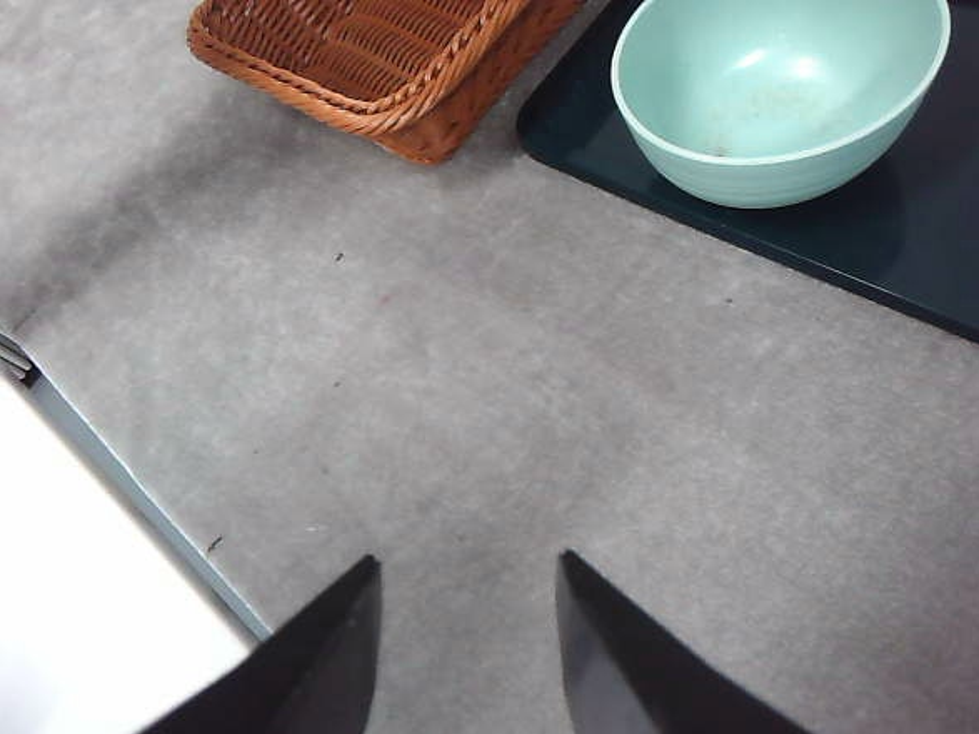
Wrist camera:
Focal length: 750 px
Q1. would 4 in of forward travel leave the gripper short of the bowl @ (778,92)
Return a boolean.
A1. True

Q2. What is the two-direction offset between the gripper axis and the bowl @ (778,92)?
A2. Shift 14.1 cm right and 7.7 cm up.

